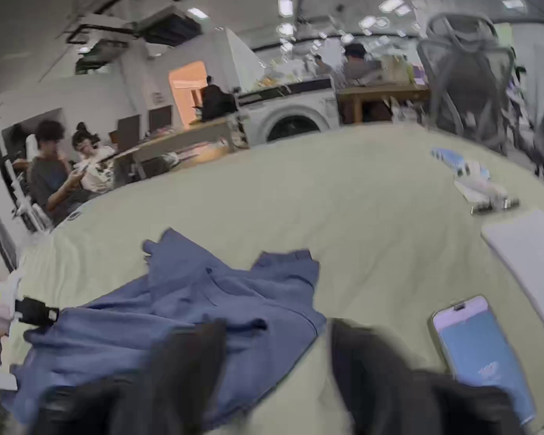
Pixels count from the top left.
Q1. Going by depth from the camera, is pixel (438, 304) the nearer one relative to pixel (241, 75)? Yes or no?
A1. yes

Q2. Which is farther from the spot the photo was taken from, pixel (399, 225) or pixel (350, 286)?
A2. pixel (399, 225)

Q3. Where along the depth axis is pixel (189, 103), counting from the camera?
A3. 5544 mm

